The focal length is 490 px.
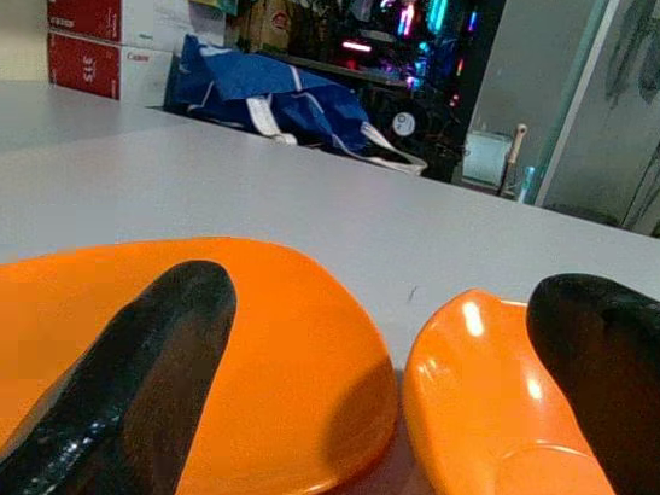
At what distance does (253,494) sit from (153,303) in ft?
0.37

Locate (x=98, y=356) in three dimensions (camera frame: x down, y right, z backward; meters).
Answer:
(0.015, -0.031, -0.066)

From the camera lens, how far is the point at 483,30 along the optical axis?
114.3 centimetres

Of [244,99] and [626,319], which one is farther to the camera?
[244,99]

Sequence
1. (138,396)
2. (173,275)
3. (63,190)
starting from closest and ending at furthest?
(138,396) < (173,275) < (63,190)

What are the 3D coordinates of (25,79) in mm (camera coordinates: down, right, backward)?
(-294, -530, -875)

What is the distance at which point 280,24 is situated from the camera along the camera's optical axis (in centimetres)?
128.4

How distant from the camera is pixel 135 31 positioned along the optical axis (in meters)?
0.88

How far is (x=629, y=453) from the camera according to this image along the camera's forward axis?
0.07m

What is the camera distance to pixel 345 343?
273 mm

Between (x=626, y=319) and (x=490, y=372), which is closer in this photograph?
(x=626, y=319)

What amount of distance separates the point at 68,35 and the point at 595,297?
1.01 meters

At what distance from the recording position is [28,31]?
2.818 feet

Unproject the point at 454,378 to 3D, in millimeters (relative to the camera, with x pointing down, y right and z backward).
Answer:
(55, 52, -203)

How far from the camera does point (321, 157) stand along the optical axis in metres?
0.77

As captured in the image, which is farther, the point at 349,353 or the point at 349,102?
the point at 349,102

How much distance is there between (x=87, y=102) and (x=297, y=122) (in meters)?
0.35

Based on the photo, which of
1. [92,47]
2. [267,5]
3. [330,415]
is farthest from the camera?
[267,5]

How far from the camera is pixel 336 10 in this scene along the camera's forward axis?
4.324ft

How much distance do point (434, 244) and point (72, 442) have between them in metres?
0.45

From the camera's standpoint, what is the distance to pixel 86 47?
873 mm

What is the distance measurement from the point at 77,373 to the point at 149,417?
1.1 cm

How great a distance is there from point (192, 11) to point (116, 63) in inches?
8.92
